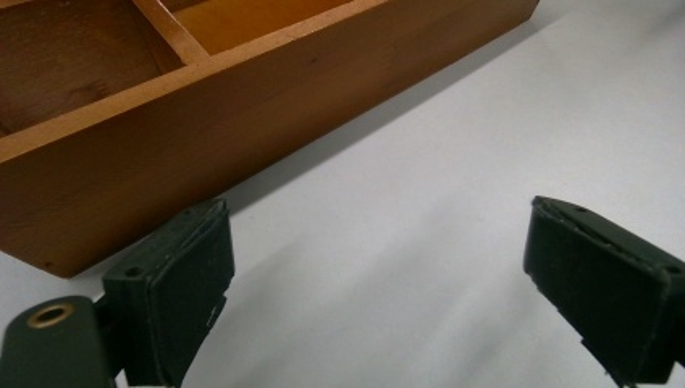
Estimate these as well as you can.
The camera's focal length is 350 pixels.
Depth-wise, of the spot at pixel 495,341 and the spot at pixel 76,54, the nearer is the spot at pixel 495,341.
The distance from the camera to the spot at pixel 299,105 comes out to 12.8 cm.
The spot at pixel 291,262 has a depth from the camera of 12.1 cm.
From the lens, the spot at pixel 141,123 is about 9.0 cm away.
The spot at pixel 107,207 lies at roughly 10.3 cm from the camera.
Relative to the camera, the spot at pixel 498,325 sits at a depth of 11.2 cm.
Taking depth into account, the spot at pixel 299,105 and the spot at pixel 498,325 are 10.1 cm apart.
